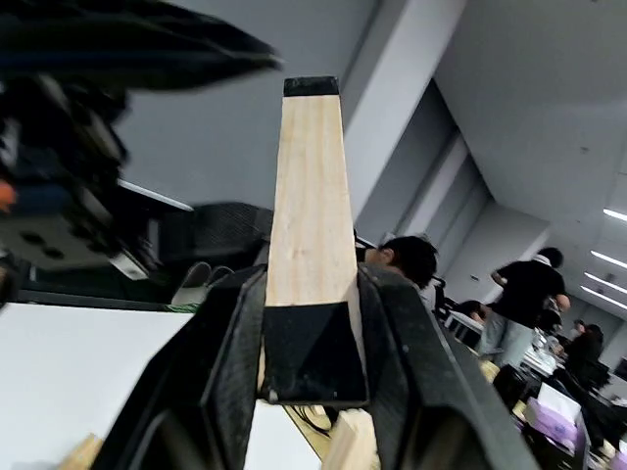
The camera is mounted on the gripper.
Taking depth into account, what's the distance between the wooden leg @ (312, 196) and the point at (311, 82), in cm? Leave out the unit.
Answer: 6.9
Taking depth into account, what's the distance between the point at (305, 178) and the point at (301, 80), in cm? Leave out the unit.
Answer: 6.3
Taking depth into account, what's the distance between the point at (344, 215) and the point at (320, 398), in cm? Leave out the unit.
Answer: 6.2
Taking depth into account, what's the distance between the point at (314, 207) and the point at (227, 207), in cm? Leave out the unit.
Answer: 7.2
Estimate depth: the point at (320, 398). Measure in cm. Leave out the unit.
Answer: 7.8
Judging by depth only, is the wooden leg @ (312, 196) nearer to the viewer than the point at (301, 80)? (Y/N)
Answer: Y
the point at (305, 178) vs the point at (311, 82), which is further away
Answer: point at (311, 82)
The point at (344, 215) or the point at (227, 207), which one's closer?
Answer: point at (344, 215)
